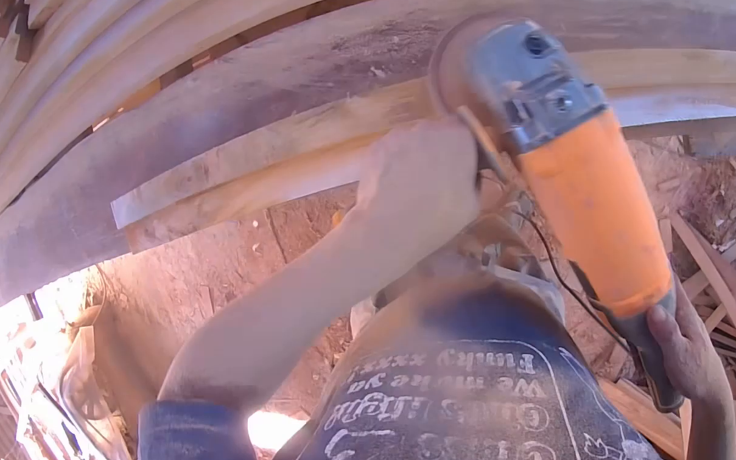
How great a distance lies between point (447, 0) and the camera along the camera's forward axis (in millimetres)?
379

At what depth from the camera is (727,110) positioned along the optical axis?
0.296 meters

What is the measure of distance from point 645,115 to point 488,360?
0.331 m

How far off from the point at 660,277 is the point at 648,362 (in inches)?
3.55

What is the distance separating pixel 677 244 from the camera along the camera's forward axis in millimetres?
1111

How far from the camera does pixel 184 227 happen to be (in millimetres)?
465

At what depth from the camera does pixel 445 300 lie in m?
0.350

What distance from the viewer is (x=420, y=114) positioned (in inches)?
14.51

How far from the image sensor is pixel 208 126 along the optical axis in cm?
46.1

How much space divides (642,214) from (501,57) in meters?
0.163

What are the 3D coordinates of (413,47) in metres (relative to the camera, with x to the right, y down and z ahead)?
(0.045, -0.215, 0.402)

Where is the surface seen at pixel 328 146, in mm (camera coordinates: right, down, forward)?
(-44, -89, 395)

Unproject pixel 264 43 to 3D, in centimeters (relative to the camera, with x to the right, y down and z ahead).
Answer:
(-14.4, -23.6, 42.7)

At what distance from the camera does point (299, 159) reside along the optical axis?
0.405 m

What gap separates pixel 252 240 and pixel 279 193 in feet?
3.488

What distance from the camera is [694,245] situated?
1.052m
